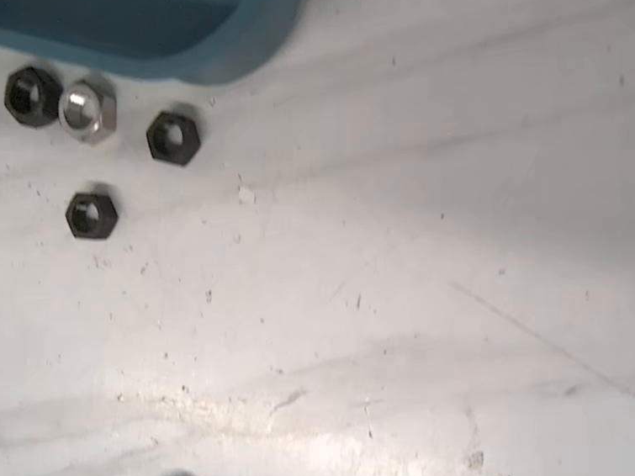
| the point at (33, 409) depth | 28.4 centimetres. |
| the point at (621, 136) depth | 22.8 centimetres. |
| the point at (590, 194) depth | 22.9 centimetres. |
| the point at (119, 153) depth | 27.2 centimetres. |
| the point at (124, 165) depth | 27.2 centimetres. |
